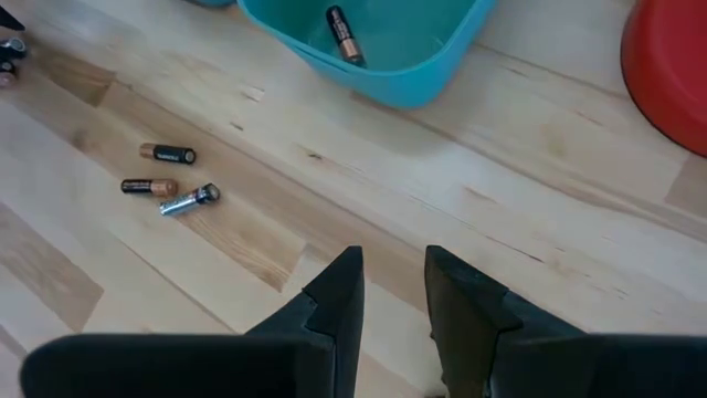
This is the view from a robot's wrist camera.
Please tell me the depth of the spot at pixel (284,147) as seen from the camera. (Unit: millimetres)
The depth is 286 millimetres.
How far is the spot at pixel (113,317) from where the picture was taken? (Unit: millimetres)
The camera is 305 millimetres from the spot at pixel (113,317).
Work out how far the spot at pixel (90,190) is from the camera's viewpoint. (Unit: millimetres)
I'd estimate 335 millimetres.
Guess how far the spot at pixel (348,23) is from the lens. (Unit: millimetres)
283 millimetres, roughly.
Tell me how far into the scene the spot at pixel (679,139) sits, measured from the camera. (Unit: millimetres)
I'd say 209 millimetres.
Need depth of the spot at pixel (229,125) from the camera. (Unit: millimetres)
The depth is 304 millimetres.
Please give distance of the spot at pixel (348,23) from the spot at pixel (90,190). (Unit: millimetres)
The distance is about 281 millimetres.
